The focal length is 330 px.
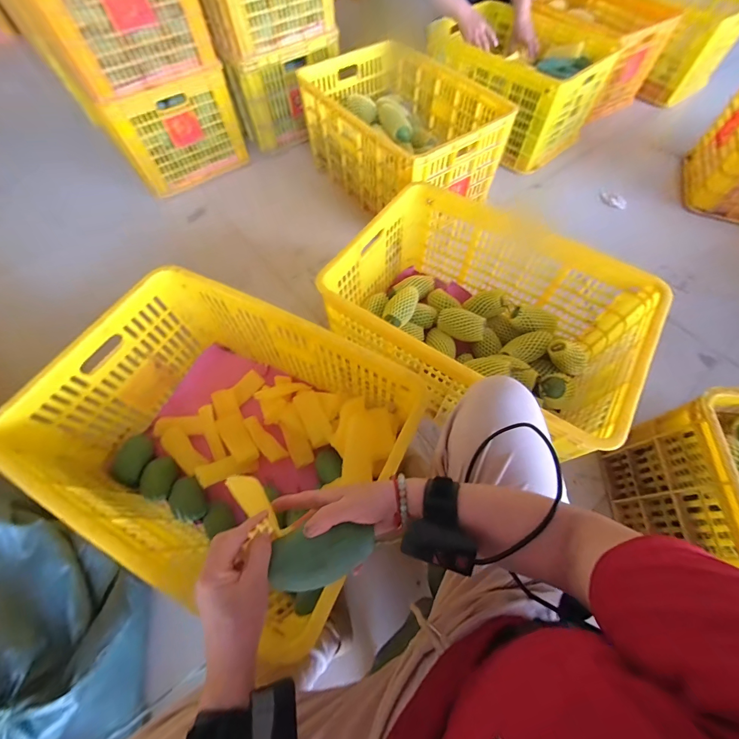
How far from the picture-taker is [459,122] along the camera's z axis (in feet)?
3.900

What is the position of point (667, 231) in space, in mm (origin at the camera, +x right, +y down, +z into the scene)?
(1185, -548, 1276)

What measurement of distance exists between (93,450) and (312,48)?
60.10 inches

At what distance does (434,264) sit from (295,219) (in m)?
0.583

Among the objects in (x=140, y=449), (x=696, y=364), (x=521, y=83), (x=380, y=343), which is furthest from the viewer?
(x=521, y=83)

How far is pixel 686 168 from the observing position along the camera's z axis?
1.432 m

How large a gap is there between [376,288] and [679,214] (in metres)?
1.307

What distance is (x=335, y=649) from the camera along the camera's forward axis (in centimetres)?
57.8

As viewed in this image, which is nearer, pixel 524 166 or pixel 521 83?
pixel 521 83

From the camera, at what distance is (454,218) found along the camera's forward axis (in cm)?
82.7

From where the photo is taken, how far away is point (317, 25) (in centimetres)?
119.5

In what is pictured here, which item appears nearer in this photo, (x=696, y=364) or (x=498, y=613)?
(x=498, y=613)

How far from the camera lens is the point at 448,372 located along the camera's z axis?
0.589 meters

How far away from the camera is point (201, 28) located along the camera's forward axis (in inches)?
40.28

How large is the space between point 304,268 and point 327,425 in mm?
608

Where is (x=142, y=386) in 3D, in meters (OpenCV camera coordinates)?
(-0.518, 0.037, 0.771)

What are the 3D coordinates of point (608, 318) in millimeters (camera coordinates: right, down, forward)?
(580, -124, 785)

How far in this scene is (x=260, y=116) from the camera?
1291 mm

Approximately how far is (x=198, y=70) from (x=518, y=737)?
64.62 inches

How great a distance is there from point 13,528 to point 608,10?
295.0 cm

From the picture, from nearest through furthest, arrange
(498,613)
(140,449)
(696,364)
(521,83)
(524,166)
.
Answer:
1. (498,613)
2. (140,449)
3. (696,364)
4. (521,83)
5. (524,166)

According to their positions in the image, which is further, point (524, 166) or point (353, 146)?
point (524, 166)

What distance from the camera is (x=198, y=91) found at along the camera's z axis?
1133mm
